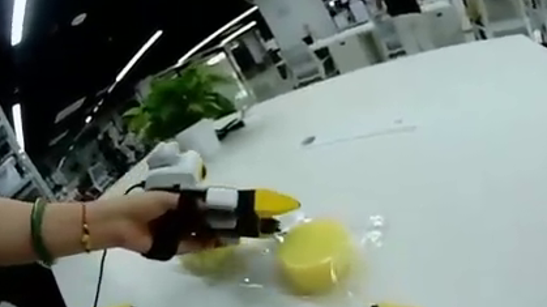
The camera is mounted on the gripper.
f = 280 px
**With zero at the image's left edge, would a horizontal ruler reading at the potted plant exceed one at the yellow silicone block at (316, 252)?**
no

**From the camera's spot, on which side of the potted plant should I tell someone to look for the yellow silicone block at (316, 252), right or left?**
right

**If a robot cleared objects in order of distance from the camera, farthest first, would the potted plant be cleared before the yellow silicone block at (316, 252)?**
yes

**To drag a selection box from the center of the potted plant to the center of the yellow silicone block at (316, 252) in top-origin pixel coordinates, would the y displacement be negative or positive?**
positive

